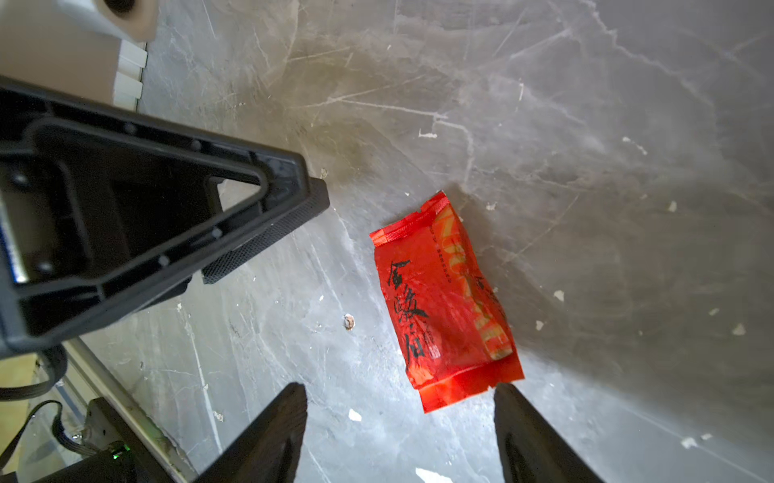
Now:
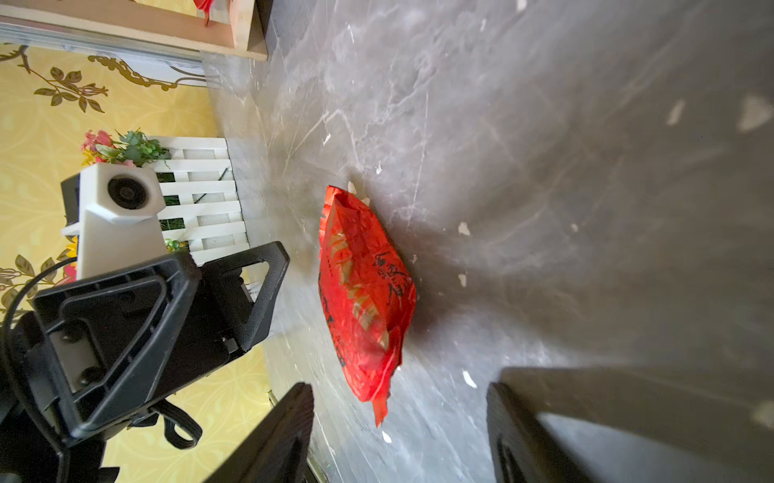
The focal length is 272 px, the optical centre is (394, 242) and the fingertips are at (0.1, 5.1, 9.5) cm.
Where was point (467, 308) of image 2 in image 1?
[532, 344]
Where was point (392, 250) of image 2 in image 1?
[481, 275]
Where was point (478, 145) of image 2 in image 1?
[601, 256]
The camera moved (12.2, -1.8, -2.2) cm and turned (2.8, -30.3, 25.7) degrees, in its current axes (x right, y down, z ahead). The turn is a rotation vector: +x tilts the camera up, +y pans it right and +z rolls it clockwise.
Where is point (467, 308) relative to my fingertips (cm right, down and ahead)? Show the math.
Match in image 1: (532, 344)
Lens distortion: small
Without the rotation = (532, 344) rotated by (-2.8, 30.3, -25.7) degrees = (896, 268)
Disparity in x = 896 - 467 = 429 px
Pixels from centre = 896 - 394 = 502 px
Depth = (focal length · move right - pixels from centre · move ahead) / disparity = (272 · 12.2 - 502 · (-2.2)) / 429 = (3318.4 - (-1104.4)) / 429 = 4422.8 / 429 = 10.3 cm
Right of the camera ≈ 2.7 cm
Down from the camera ≈ 2.3 cm
Offset = (right, down, depth) - fingertips = (2.7, 2.3, 10.3) - (0.1, 5.1, 9.5) = (2.6, -2.8, 0.8) cm
Between the fingers? no
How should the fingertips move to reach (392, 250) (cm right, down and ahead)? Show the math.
Match in image 1: (481, 275)
Lens distortion: small
Without the rotation = (481, 275) rotated by (-2.8, 30.3, -25.7) degrees = (705, 204)
Disparity in x = 705 - 392 = 313 px
Pixels from centre = 705 - 394 = 311 px
Depth = (focal length · move right - pixels from centre · move ahead) / disparity = (272 · 12.2 - 311 · (-2.2)) / 313 = (3318.4 - (-684.2)) / 313 = 4002.6 / 313 = 12.8 cm
Right of the camera = (x - centre x) · depth / focal length = (392 - 394) · 12.8 / 272 = -0.1 cm
Down from the camera = (y - centre y) · depth / focal length = (250 - 242) · 12.8 / 272 = 0.4 cm
Offset = (right, down, depth) - fingertips = (-0.1, 0.4, 12.8) - (0.1, 5.1, 9.5) = (-0.2, -4.7, 3.3) cm
Between the fingers? no
